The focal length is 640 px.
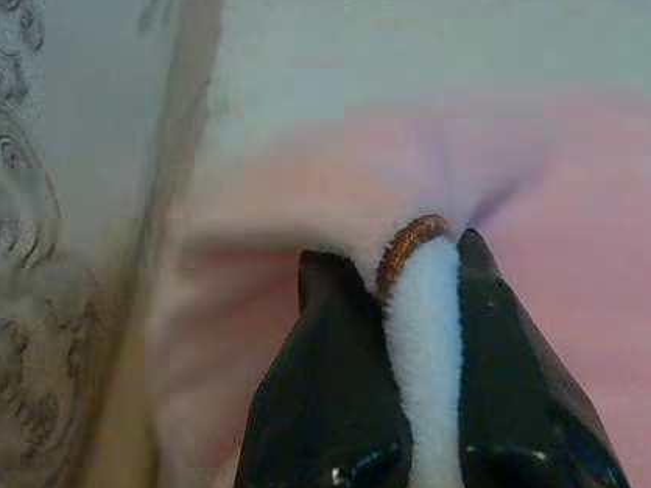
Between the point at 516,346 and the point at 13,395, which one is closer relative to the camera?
the point at 516,346

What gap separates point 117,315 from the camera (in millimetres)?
340

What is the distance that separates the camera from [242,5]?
0.858m

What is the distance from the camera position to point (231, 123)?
23.54 inches

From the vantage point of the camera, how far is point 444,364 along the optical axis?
0.065 meters

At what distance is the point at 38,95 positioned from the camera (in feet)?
0.949

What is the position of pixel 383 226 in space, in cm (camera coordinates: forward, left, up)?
(7.4, -0.7, 0.2)

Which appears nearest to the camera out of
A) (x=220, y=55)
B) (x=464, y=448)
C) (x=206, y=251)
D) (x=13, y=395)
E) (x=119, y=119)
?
(x=464, y=448)

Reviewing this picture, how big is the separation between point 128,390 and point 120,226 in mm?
95

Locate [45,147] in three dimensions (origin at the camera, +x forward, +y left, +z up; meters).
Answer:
(0.287, 0.125, 0.043)

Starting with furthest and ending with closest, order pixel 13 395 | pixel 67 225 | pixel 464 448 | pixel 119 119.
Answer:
pixel 119 119, pixel 67 225, pixel 13 395, pixel 464 448

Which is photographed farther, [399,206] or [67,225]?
[67,225]

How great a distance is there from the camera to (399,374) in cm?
6.5

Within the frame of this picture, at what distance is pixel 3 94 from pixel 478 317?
24.9cm

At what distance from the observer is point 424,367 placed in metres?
0.065

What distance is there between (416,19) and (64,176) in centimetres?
63.9

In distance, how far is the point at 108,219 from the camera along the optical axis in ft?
1.143

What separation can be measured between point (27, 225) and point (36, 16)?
11.1 centimetres

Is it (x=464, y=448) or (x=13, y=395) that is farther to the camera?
(x=13, y=395)

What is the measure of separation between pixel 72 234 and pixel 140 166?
13.3cm

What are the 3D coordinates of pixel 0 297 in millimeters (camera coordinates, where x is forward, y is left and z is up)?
(232, 115, -19)

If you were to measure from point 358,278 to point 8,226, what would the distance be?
21.0cm

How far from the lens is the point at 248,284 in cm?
11.4
